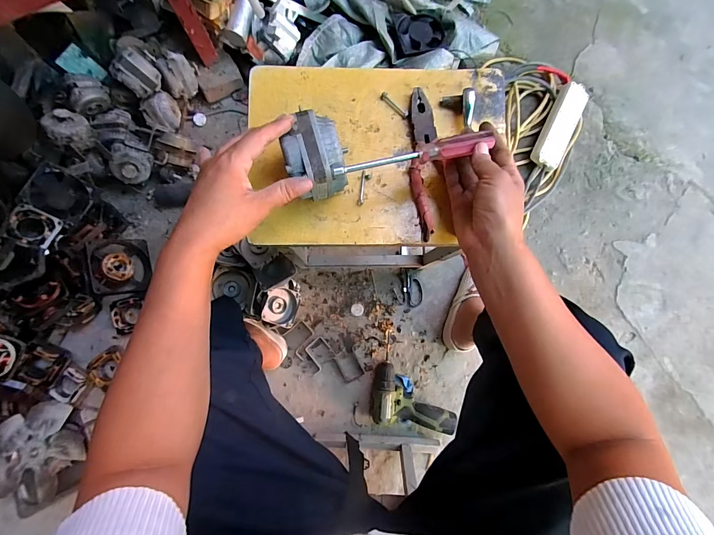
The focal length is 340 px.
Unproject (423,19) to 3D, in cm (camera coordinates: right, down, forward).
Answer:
(16.4, -61.5, 85.1)

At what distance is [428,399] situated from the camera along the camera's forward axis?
0.833 meters

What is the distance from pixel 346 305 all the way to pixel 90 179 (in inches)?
25.14

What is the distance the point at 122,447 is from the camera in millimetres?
270

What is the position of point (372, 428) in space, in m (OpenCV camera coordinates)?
(0.037, 0.384, 0.820)

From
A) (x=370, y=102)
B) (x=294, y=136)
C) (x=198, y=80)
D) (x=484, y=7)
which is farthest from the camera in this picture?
(x=484, y=7)

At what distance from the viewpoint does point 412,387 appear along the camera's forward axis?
0.831 meters

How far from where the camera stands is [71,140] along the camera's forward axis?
27.72 inches

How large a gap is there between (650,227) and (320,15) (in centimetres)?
102.4

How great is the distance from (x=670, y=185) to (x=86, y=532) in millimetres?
1316

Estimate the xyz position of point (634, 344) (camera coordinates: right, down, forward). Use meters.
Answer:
(0.707, 0.195, 0.875)

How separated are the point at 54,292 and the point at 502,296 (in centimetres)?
84.3

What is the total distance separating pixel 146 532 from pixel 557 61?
1.326 metres

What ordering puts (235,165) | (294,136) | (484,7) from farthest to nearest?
(484,7) → (294,136) → (235,165)

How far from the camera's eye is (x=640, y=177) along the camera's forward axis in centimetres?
93.5

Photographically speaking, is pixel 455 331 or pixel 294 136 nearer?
pixel 294 136

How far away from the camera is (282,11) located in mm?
782

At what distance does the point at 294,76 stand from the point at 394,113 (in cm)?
13.7

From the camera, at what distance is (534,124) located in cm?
92.3

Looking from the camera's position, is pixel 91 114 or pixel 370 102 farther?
pixel 91 114

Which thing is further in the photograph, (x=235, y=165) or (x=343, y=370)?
(x=343, y=370)

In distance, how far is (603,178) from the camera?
931 millimetres

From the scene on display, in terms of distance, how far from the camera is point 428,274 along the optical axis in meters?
0.865
